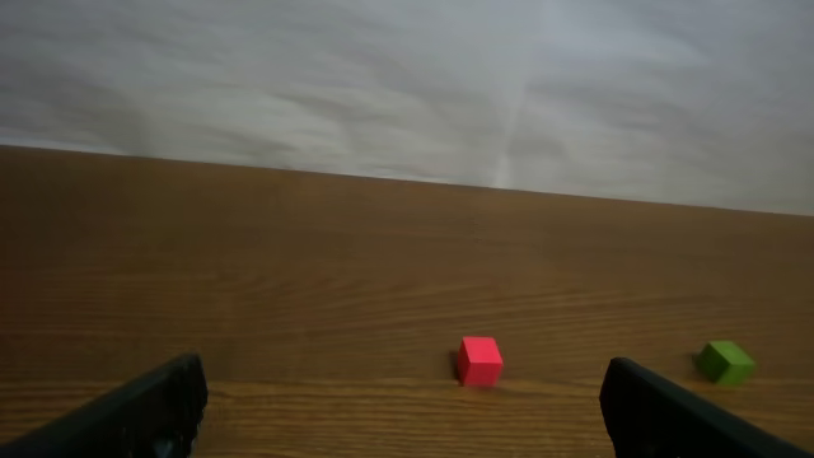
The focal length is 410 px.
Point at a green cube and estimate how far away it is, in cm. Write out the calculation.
Position in the image: (725, 363)
Edge pixels: (708, 378), (739, 348)
Size in pixels = √((739 − 708)² + (378 − 348)²) = 43 px
Actual size ≈ 3.9 cm
Depth = focal length × actual size ÷ size in pixels = 410 × 3.9 ÷ 43 = 37.2 cm
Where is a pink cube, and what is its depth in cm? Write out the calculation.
Position in the image: (480, 360)
Edge pixels: (480, 336), (480, 386)
Size in pixels = 386 − 336 = 50 px
Actual size ≈ 3.8 cm
Depth = focal length × actual size ÷ size in pixels = 410 × 3.8 ÷ 50 = 31.2 cm
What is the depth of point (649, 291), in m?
0.477
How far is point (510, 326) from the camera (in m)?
0.389
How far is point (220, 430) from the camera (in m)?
0.259
